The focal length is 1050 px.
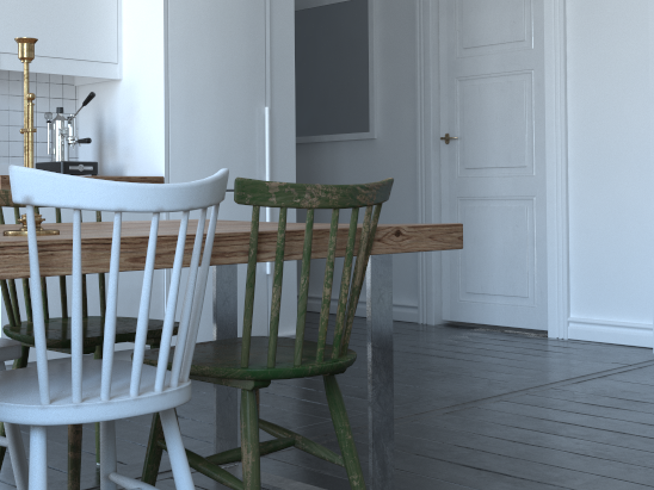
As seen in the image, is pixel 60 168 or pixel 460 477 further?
pixel 60 168

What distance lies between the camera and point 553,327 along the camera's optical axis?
5816mm

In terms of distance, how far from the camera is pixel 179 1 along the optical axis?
4576mm

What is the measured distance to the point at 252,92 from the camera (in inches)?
192

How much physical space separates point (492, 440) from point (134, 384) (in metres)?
1.85

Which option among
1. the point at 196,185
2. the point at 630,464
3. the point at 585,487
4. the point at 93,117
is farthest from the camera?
the point at 93,117

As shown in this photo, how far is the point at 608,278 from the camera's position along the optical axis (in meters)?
5.60

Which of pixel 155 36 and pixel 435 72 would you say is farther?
pixel 435 72

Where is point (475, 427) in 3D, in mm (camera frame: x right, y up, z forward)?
(500, -613, 3617)

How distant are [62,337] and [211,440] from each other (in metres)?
0.97

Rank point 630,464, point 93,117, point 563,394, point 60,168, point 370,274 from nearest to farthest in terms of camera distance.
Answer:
point 370,274 → point 630,464 → point 563,394 → point 60,168 → point 93,117

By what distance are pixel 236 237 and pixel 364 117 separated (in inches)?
187

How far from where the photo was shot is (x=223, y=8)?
473 cm

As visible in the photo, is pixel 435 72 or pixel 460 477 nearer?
pixel 460 477

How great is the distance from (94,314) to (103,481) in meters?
2.16

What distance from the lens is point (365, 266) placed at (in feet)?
7.64

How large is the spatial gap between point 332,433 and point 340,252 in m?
1.37

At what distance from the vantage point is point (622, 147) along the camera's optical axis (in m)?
5.50

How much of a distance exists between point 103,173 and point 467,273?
2408 mm

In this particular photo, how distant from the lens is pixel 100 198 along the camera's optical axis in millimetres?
1710

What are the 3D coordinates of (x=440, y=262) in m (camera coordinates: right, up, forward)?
(0.69, -0.11, 6.44)

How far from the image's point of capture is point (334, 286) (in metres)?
7.02

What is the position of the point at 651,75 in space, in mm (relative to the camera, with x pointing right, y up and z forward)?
(1580, 830, 5153)
